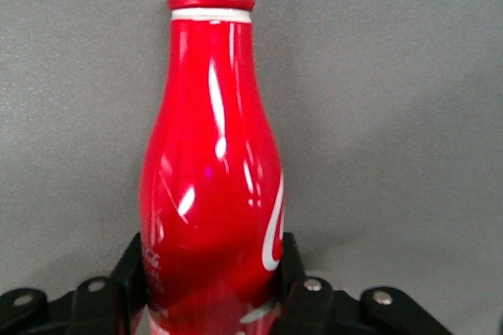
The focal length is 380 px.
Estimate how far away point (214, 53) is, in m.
0.11
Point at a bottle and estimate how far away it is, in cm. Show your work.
Pixel: (212, 179)
Opposite edges: (146, 152), (277, 152)
Apparent size = 277 - 146 = 131 px
True size: about 4.2 cm
Distance = focal length * true size / apparent size = 380 * 4.2 / 131 = 12.2 cm
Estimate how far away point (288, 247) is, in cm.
13.4
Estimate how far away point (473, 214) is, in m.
0.17
